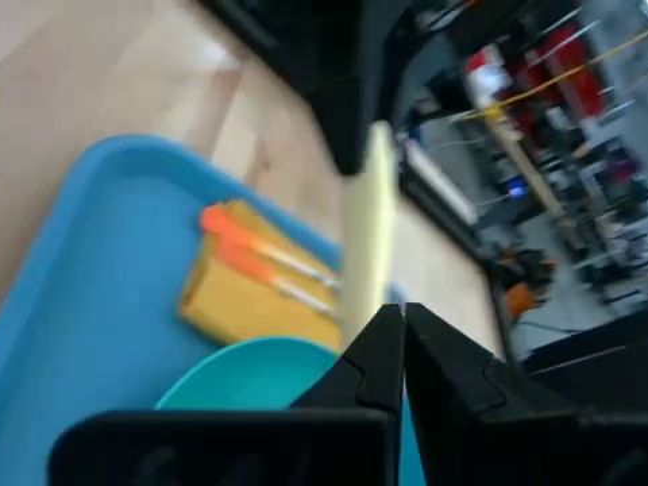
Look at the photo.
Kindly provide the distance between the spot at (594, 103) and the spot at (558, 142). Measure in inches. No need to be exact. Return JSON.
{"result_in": 30}
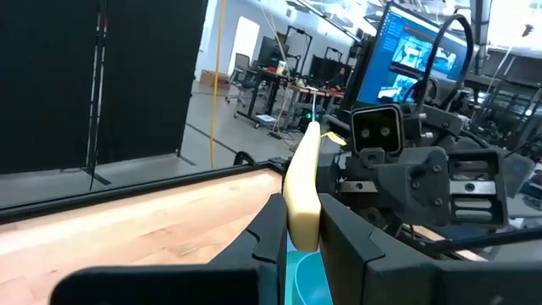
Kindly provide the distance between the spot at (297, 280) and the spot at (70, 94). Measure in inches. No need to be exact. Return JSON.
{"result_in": 89}
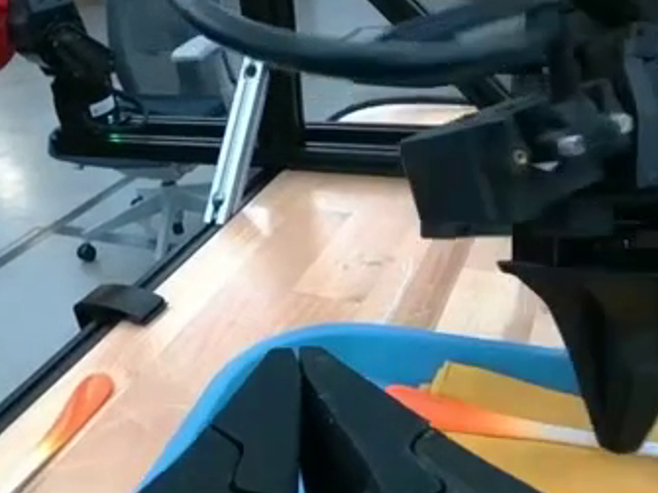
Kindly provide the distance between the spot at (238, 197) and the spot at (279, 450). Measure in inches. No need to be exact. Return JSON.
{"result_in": 18}
